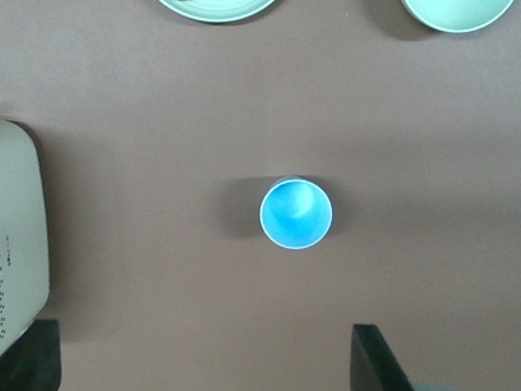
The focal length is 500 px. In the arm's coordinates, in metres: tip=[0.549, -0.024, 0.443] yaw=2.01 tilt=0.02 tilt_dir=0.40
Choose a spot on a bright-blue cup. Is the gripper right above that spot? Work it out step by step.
Bright-blue cup: pixel (298, 210)
Going straight down, the gripper lands at: (230, 173)
Error right in the picture ≈ 0.082 m
Error up in the picture ≈ -0.045 m
Picture right, in the arm's axes = (cos(yaw), sin(yaw)) = (cos(2.01), sin(2.01)) = (-0.425, 0.905)
Picture up, in the arm's axes = (-sin(yaw), cos(yaw)) = (-0.905, -0.425)
Move = error right × picture right + error up × picture up = 0.082 × (-0.425, 0.905) + (-0.045) × (-0.905, -0.425) = (0.006, 0.093) m
Goal = tip + move = (0.549, -0.024) + (0.006, 0.093) = (0.555, 0.069) m
Distance to move = √(0.006² + 0.093²) = 0.093 m
Lined up (within 0.02 m)? 0.093 ≥ 0.02, so no
